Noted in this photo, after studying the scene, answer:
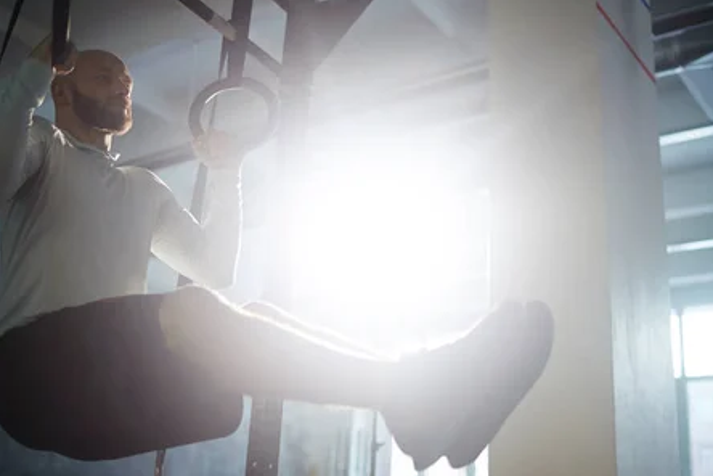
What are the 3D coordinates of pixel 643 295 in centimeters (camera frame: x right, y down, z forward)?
(82, 16, 230)

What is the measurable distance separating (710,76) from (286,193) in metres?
2.54

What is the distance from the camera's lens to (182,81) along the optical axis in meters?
4.78

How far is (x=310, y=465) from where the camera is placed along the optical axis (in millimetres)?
6924

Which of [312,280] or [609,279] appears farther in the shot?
[312,280]

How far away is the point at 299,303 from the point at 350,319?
0.57 meters

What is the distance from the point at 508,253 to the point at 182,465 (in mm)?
4645

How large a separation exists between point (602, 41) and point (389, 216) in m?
2.94

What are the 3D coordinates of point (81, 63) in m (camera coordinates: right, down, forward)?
(-0.59, -0.37, 1.73)

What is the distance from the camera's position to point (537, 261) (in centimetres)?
220

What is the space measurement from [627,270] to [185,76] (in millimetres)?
3238

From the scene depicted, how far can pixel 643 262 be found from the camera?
232 cm

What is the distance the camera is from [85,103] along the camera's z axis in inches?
68.7

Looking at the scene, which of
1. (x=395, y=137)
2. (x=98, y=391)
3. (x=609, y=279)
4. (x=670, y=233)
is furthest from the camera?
(x=670, y=233)

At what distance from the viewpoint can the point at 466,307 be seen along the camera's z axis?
7065mm

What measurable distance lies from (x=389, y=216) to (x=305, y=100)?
308 cm

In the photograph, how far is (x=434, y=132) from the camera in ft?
16.7

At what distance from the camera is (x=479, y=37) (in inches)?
164

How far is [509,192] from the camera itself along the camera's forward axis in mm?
2317

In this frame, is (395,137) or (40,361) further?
(395,137)

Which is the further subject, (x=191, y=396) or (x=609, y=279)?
(x=609, y=279)

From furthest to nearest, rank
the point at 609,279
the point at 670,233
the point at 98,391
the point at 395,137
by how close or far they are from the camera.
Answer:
the point at 670,233, the point at 395,137, the point at 609,279, the point at 98,391

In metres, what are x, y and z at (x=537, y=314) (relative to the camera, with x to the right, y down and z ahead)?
(0.31, 0.13, 1.35)
